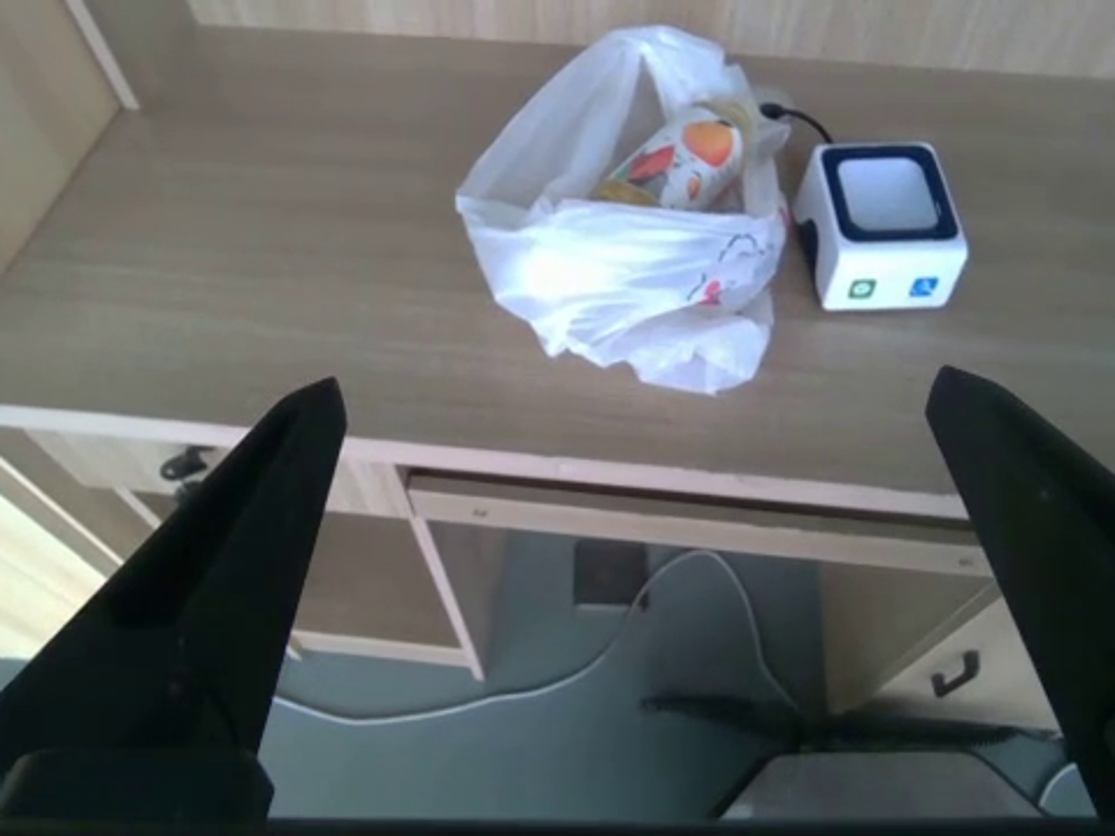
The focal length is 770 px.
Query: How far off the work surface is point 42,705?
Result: ~34.9 centimeters
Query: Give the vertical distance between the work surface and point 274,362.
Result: ~0.0 centimeters
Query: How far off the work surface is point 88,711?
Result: ~34.8 centimeters
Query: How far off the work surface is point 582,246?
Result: ~11.8 centimeters
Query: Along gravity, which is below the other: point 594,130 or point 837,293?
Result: Point 837,293
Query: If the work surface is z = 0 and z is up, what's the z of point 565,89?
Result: ~8.9 centimeters
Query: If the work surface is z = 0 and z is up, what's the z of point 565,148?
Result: ~6.7 centimeters
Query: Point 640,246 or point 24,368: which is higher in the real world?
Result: Point 640,246
